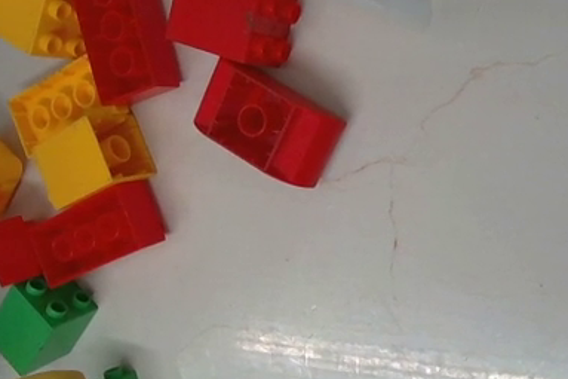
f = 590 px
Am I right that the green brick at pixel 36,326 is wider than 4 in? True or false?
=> False
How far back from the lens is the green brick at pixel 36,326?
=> 11.2 in
